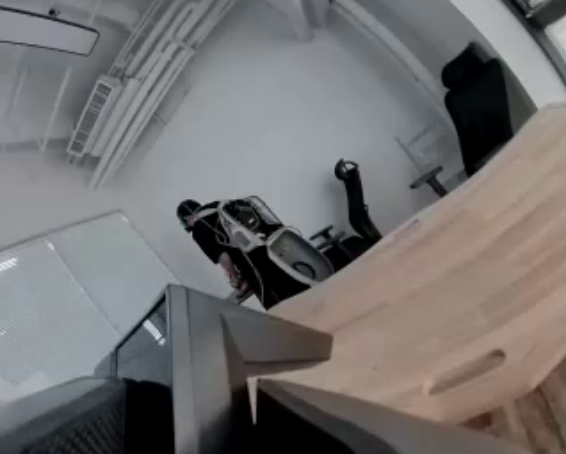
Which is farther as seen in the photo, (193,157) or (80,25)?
(193,157)

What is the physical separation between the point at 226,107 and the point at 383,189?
165.6 centimetres

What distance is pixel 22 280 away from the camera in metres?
1.476

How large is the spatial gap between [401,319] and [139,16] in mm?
2890

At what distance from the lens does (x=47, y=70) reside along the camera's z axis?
1.655m

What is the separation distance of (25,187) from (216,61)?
2400 millimetres

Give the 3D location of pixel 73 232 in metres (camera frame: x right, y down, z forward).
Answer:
(-2.062, 0.021, 2.153)

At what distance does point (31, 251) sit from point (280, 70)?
9.379ft

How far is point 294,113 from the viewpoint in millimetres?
2506

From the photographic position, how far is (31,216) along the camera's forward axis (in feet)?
6.028

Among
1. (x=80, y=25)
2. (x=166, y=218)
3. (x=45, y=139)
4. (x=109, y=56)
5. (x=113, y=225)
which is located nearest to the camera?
(x=80, y=25)

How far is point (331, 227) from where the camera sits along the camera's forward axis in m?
2.634

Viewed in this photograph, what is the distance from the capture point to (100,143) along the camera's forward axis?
2301 mm

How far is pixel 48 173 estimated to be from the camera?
224.5 centimetres

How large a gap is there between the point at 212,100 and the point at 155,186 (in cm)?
118.7

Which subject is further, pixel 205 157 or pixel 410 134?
pixel 205 157

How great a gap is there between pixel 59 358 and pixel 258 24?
3.454 meters

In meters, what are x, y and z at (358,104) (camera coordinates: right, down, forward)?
(0.696, -1.055, 2.384)

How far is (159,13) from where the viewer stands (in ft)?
6.504

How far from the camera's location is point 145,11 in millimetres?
1907

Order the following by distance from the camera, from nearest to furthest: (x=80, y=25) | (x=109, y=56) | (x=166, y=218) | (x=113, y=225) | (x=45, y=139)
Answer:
(x=80, y=25) < (x=45, y=139) < (x=109, y=56) < (x=113, y=225) < (x=166, y=218)

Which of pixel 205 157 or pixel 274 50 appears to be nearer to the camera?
pixel 274 50

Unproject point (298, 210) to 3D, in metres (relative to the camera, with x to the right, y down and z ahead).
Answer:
(0.147, -0.153, 2.692)
